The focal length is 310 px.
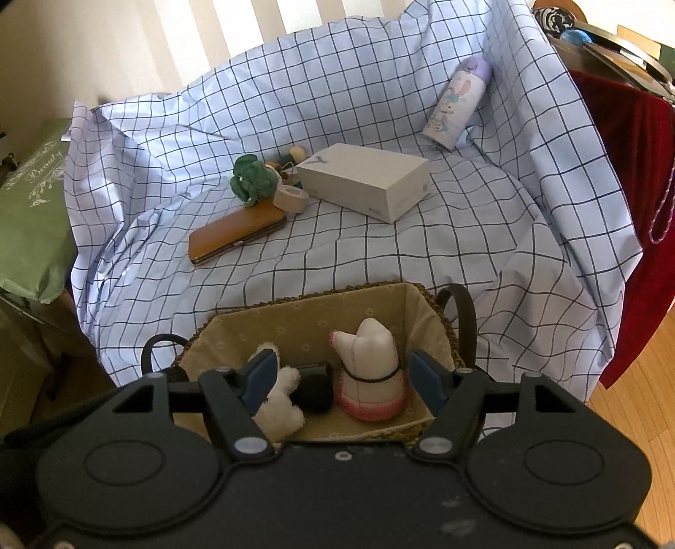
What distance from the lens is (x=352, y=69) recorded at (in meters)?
0.490

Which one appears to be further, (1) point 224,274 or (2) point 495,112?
(2) point 495,112

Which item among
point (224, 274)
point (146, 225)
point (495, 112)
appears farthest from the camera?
point (146, 225)

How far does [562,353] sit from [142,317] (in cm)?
54.0

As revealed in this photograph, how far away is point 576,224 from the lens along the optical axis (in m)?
0.262

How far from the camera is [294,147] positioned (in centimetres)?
57.0

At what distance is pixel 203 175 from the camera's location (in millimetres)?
590

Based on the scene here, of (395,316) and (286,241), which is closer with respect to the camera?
(395,316)

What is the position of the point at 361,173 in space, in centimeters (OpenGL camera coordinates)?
(2.0, 13.2, -37.9)

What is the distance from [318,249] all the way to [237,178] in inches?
7.72

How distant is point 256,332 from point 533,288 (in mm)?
284

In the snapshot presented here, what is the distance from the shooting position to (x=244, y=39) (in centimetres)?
48.2

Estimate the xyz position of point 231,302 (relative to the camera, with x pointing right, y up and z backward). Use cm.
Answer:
(-12.5, -2.5, -33.0)

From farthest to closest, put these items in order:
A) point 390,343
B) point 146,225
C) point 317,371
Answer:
1. point 146,225
2. point 317,371
3. point 390,343

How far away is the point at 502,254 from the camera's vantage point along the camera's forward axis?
307 millimetres

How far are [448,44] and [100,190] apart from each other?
0.679m

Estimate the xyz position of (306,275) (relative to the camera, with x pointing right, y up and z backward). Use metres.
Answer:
(-0.042, 0.004, -0.335)

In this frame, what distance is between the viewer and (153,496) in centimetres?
3.6

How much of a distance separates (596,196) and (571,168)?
0.042 metres

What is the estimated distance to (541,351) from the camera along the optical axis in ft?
0.973

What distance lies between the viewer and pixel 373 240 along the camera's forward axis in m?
0.345

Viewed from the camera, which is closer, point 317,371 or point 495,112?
point 317,371

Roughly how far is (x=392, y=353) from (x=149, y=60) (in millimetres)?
749
